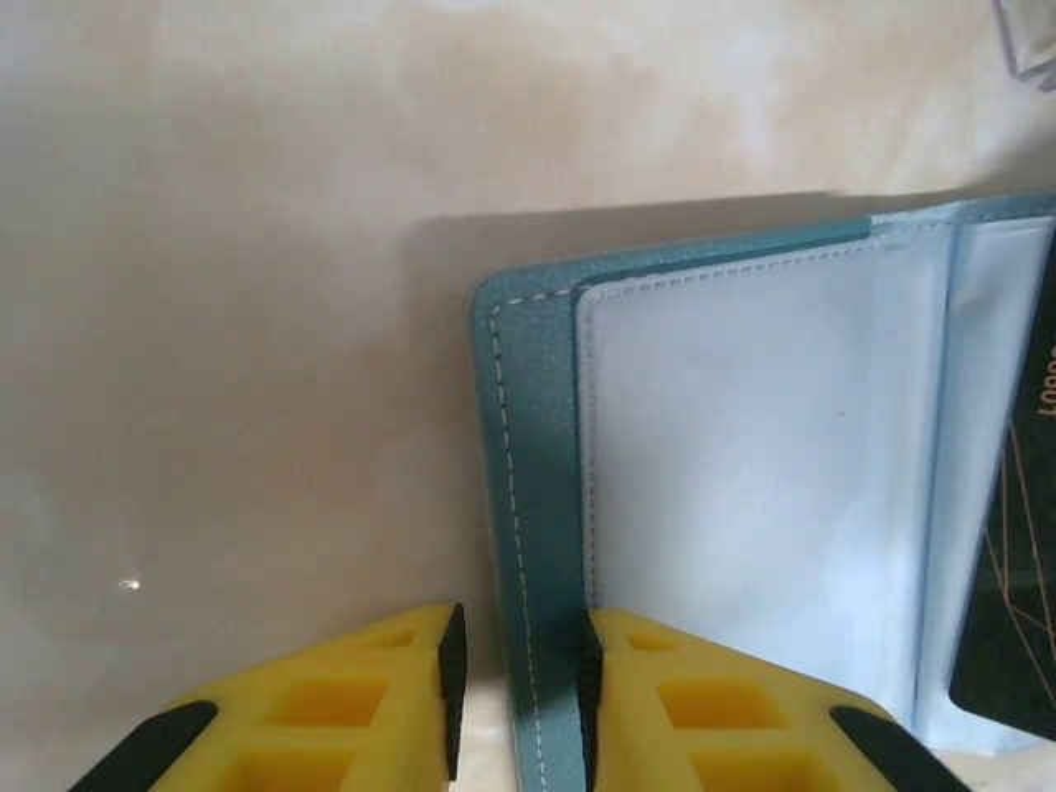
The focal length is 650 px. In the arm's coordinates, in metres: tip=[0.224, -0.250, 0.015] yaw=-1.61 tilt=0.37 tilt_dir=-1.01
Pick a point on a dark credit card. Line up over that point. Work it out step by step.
Dark credit card: pixel (1010, 561)
Going straight down, the gripper lands at: (519, 631)
Offset right in the picture ≈ 0.082 m
Offset up in the picture ≈ 0.004 m
Picture right, in the arm's axes = (cos(yaw), sin(yaw)) = (cos(-1.61), sin(-1.61)) = (-0.039, -0.999)
Picture up, in the arm's axes = (-sin(yaw), cos(yaw)) = (0.999, -0.039)
Move = offset right × picture right + offset up × picture up = 0.082 × (-0.039, -0.999) + 0.004 × (0.999, -0.039) = (0.001, -0.082) m
New position = tip + move = (0.224, -0.250) + (0.001, -0.082) = (0.225, -0.332) m
Length of the move = √(0.001² + (-0.082)²) = 0.082 m
Lined up before moving (within 0.02 m)? 0.082 ≥ 0.02, so no
